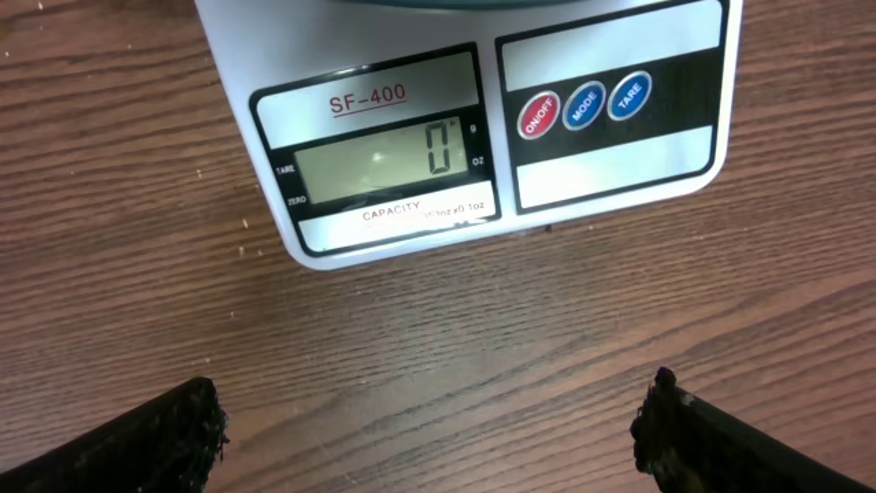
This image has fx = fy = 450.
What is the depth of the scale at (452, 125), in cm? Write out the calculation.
Actual size ≈ 15.4 cm
Edge pixels: (242, 134), (727, 134)
Size in the image = 727 - 242 = 485 px
Distance = focal length · actual size / size in the image = 450 · 15.4 / 485 = 14.3 cm
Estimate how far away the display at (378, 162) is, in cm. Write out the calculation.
Actual size ≈ 5.2 cm
Edge pixels: (302, 179), (463, 144)
Size in the image = √((463 - 302)² + (179 - 144)²) = 165 px
Distance = focal length · actual size / size in the image = 450 · 5.2 / 165 = 14.2 cm
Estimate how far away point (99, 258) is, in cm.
16.4
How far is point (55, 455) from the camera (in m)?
0.062
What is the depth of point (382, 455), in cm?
20.1
